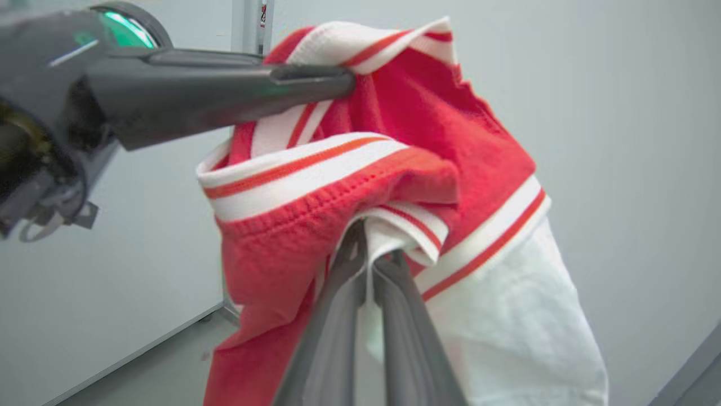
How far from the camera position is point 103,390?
55.6cm

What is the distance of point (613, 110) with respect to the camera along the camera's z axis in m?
0.389

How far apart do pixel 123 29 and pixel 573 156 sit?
21.28 inches

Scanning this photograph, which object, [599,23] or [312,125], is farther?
[599,23]

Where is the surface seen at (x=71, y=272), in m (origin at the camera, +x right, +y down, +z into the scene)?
(-0.481, 0.117, 0.437)

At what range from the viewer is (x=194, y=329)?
74.4cm

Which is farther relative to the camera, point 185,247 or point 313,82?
point 185,247

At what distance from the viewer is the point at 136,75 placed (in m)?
0.086

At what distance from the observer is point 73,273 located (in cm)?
44.2

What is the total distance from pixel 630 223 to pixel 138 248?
859 mm

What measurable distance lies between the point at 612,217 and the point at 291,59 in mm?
535

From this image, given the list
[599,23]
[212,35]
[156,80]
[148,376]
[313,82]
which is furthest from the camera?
[148,376]

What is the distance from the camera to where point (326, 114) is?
4.78 inches

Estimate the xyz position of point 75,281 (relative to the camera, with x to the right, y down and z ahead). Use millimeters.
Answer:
(-484, 135, 448)

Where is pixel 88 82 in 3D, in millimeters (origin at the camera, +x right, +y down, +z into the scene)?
(-87, -39, 84)

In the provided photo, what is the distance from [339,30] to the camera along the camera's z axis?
106 millimetres

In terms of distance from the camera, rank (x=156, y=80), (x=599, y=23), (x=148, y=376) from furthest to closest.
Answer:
1. (x=148, y=376)
2. (x=599, y=23)
3. (x=156, y=80)

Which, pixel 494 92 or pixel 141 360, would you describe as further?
pixel 141 360

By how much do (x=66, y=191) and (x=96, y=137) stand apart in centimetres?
2.4

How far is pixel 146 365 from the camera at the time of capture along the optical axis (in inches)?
24.70

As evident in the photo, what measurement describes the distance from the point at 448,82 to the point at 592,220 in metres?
0.471

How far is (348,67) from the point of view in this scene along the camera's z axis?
114mm
